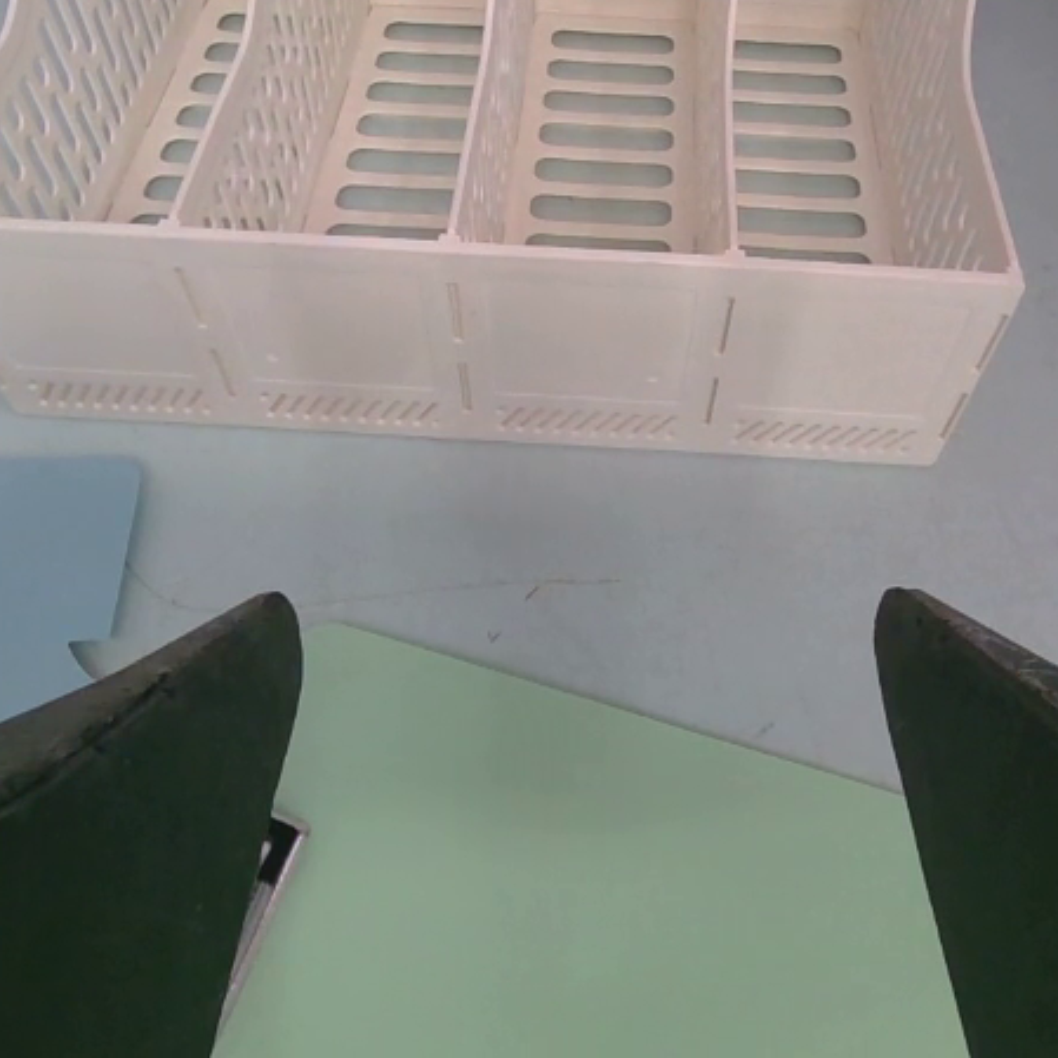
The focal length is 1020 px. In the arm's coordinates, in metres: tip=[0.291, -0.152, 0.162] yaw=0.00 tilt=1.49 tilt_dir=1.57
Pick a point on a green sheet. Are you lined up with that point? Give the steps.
Green sheet: at (597, 887)
Spot straight below the gripper: (565, 882)
Error right in the picture ≈ 0.009 m
Error up in the picture ≈ -0.001 m
Picture right, in the arm's axes = (cos(yaw), sin(yaw)) = (cos(0.00), sin(0.00)) = (1.000, 0.000)
Picture up, in the arm's axes = (-sin(yaw), cos(yaw)) = (0.000, 1.000)
Move = error right × picture right + error up × picture up = 0.009 × (1.000, 0.000) + (-0.001) × (0.000, 1.000) = (0.009, -0.001) m
Target = tip + move = (0.291, -0.152) + (0.009, -0.001) = (0.300, -0.153) m
Length of the move = √(0.009² + (-0.001)²) = 0.009 m
Lined up (within 0.02 m)? 0.009 < 0.02, so yes
